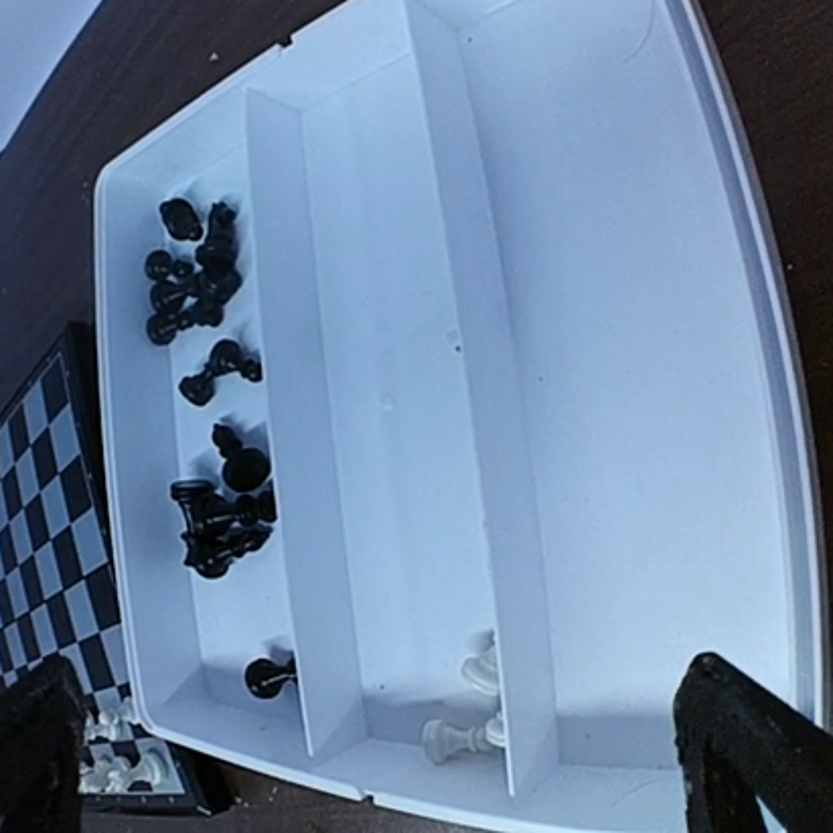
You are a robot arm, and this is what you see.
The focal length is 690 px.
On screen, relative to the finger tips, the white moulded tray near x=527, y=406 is higher.
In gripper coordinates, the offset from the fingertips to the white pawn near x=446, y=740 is 2 cm to the right, 12 cm down and 7 cm forward.
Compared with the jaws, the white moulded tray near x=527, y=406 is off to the right.
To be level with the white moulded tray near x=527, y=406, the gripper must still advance 12 cm.
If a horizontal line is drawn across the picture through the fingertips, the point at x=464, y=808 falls below it.
